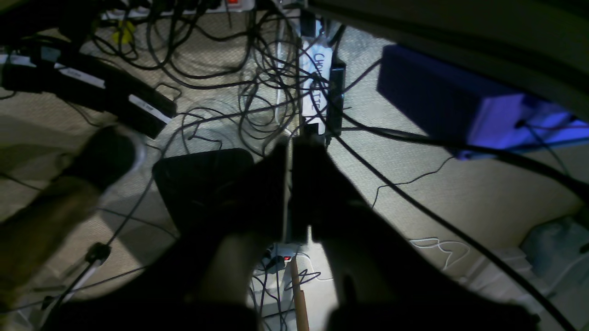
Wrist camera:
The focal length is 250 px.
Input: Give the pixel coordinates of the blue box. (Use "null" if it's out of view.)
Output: column 460, row 105
